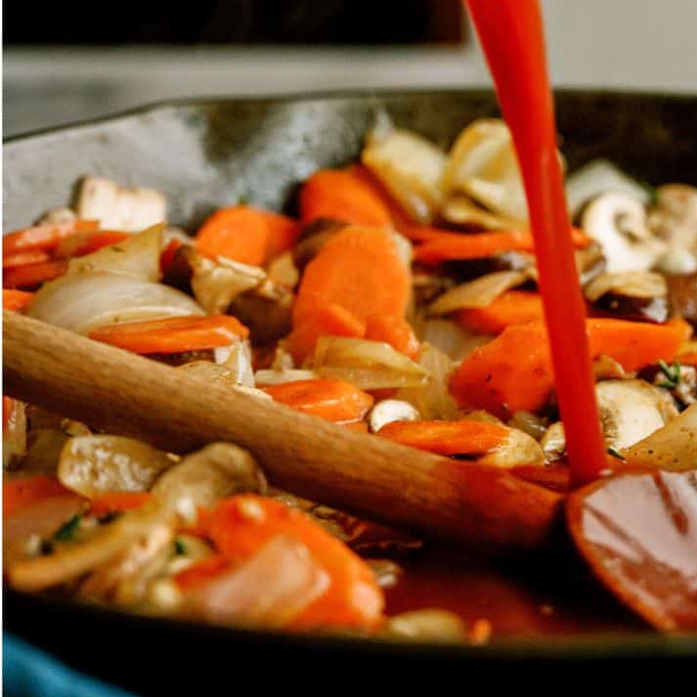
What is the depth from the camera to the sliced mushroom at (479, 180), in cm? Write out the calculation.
Edges: (487, 119), (487, 226)
Real size parallel to the image plane: about 3.8 cm
Size in the image = 226 - 119 = 107 px
Focal length: about 3550 px
Depth = focal length * real size / size in the image = 3550 * 3.8 / 107 = 126.1 cm
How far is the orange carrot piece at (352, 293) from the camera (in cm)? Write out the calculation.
Edges: (400, 235), (295, 359)
Real size parallel to the image plane: about 5.4 cm
Size in the image = sqrt((400 - 295)^2 + (359 - 235)^2) = 162 px
Depth = focal length * real size / size in the image = 3550 * 5.4 / 162 = 118.3 cm
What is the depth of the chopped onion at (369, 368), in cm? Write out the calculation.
Edges: (314, 351), (428, 380)
Real size parallel to the image plane: about 3.7 cm
Size in the image = sqrt((428 - 314)^2 + (380 - 351)^2) = 118 px
Depth = focal length * real size / size in the image = 3550 * 3.7 / 118 = 111.3 cm
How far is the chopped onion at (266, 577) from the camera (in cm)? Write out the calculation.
Edges: (190, 615), (305, 548)
Real size parallel to the image plane: about 3.2 cm
Size in the image = sqrt((305 - 190)^2 + (615 - 548)^2) = 133 px
Depth = focal length * real size / size in the image = 3550 * 3.2 / 133 = 85.4 cm
